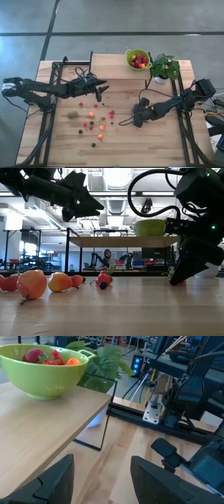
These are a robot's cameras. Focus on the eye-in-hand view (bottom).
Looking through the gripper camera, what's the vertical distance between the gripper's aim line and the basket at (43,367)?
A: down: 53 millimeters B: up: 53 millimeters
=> B
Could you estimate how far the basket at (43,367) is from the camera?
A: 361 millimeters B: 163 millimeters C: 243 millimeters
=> C
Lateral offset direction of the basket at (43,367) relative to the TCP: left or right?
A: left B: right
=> A
